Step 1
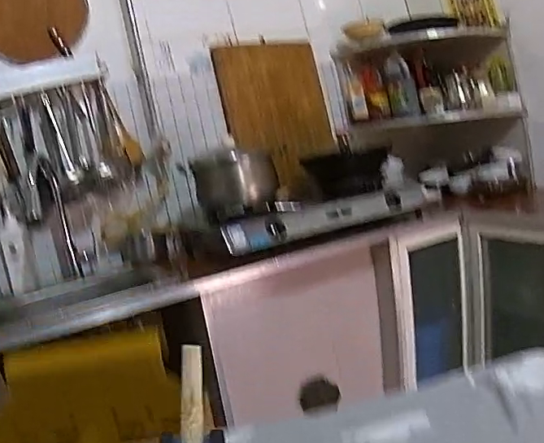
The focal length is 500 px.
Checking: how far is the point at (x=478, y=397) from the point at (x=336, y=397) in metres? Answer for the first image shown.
about 1.06 m
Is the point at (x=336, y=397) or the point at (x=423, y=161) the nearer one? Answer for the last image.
the point at (x=336, y=397)
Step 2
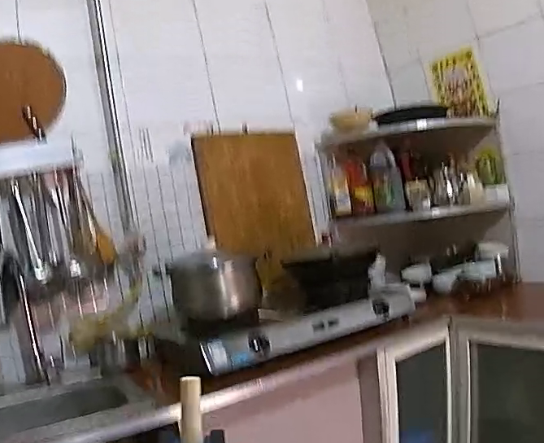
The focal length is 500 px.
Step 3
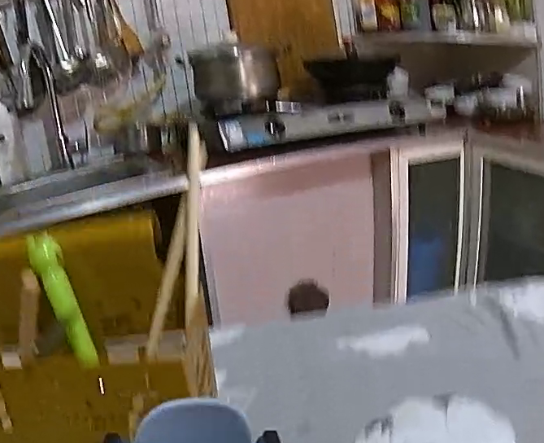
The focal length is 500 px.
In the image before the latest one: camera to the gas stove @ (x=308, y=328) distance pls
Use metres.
about 1.26 m
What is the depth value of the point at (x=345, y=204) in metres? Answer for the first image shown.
about 1.43 m
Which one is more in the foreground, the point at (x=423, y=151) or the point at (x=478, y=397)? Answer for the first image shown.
the point at (x=478, y=397)
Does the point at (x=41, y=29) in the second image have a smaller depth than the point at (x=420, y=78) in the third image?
yes
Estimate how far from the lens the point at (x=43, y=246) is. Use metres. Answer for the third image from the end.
about 1.46 m
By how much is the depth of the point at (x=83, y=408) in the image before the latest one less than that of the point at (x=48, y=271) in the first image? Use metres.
0.47 m
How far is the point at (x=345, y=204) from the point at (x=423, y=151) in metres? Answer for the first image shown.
about 0.91 m
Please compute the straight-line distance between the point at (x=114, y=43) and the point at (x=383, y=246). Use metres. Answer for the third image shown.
about 1.01 m
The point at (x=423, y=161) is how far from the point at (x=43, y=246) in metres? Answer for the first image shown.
about 1.60 m
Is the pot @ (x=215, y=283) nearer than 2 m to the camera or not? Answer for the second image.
yes
